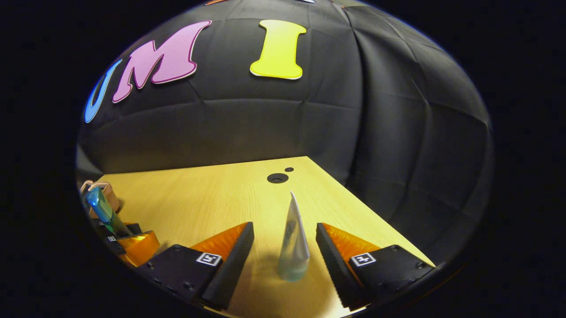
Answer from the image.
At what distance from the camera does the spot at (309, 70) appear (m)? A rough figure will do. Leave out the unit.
0.36
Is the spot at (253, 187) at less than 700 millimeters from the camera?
Yes
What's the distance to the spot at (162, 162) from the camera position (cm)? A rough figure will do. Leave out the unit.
38
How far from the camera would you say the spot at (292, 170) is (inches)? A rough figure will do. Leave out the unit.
17
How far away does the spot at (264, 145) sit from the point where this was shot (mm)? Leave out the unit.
468
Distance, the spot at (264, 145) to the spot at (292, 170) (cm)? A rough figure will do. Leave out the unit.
14
